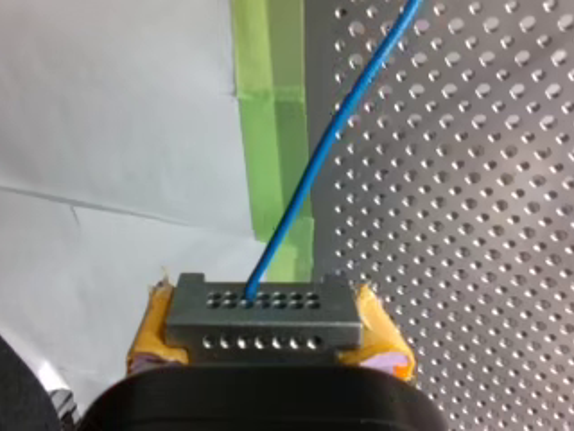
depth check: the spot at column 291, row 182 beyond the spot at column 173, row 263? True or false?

False.

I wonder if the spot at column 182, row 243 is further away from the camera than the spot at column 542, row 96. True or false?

True.

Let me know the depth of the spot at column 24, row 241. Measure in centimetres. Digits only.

53.4

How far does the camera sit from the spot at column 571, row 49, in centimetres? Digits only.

33.0

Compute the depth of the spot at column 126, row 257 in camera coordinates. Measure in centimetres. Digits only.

50.5

